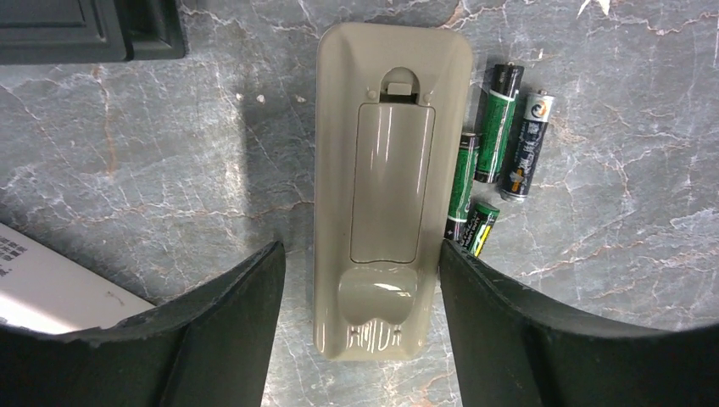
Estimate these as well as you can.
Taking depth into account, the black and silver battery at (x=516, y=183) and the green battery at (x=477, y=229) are 0.023 m apart.
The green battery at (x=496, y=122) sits 0.131 m from the camera.
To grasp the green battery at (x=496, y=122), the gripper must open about 0.010 m.
